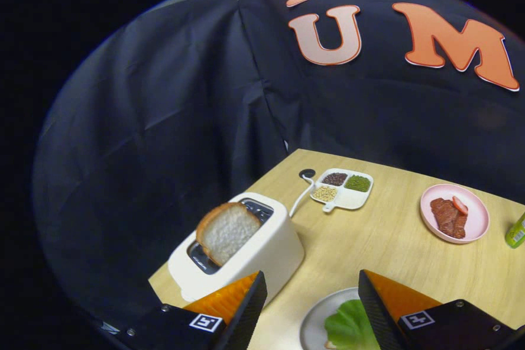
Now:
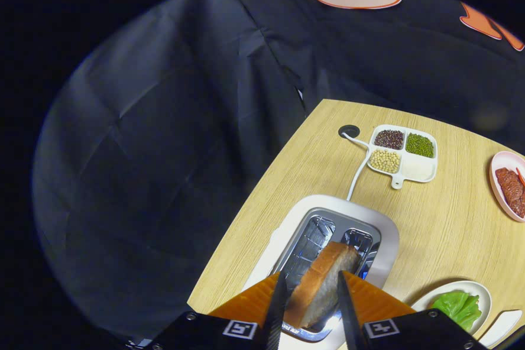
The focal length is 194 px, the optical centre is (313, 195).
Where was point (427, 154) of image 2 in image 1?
[361, 189]
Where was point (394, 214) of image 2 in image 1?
[322, 231]
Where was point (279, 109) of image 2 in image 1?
[267, 156]
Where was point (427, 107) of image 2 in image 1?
[383, 156]
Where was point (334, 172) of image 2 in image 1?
[286, 200]
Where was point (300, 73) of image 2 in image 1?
[286, 125]
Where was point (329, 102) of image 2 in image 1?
[301, 151]
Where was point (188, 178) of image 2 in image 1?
[181, 195]
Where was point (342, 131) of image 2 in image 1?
[302, 173]
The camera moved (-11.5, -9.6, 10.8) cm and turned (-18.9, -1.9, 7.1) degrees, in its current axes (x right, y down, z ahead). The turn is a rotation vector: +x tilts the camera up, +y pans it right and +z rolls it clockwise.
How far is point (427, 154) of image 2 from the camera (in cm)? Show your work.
In image 1: (361, 189)
Lens distortion: too large to triangulate
Estimated depth ≈ 36.3 cm
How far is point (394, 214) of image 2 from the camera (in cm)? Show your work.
In image 1: (322, 231)
Lens distortion: too large to triangulate
Estimated depth ≈ 33.8 cm
